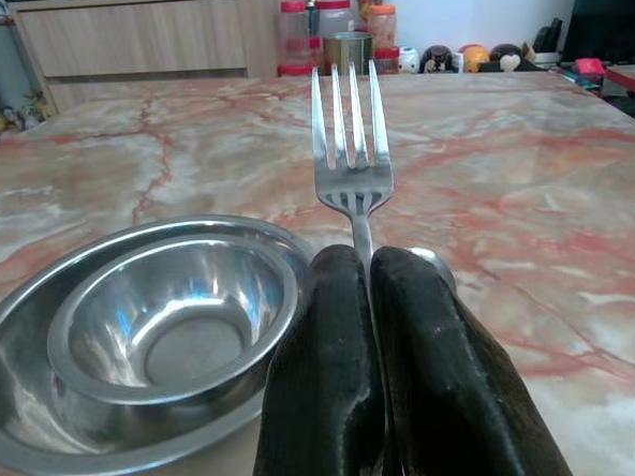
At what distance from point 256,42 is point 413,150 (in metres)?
0.703

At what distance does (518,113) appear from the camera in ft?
1.959

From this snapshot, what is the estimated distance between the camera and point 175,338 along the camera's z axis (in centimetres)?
25.3

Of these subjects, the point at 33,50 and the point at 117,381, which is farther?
the point at 33,50

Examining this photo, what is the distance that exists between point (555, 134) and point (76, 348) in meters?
0.540

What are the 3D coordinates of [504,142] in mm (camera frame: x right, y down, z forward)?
(220, -113, 505)

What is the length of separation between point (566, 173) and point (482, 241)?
168 millimetres

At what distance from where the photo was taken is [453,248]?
0.325m

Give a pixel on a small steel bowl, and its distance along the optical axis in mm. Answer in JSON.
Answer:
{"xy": [172, 312], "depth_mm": 262}

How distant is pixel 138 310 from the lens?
0.824ft

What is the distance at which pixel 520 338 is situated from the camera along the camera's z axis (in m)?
0.245

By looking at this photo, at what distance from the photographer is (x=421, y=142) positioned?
0.521 m

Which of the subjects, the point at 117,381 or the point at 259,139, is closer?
the point at 117,381

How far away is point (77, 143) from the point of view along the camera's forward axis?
599mm

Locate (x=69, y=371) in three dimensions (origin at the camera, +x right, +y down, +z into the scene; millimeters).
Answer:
(-108, 58, 191)

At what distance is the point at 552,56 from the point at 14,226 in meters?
1.450

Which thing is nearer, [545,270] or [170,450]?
[170,450]

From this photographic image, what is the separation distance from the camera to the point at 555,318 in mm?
256

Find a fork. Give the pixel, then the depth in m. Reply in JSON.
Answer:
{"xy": [352, 182], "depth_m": 0.134}
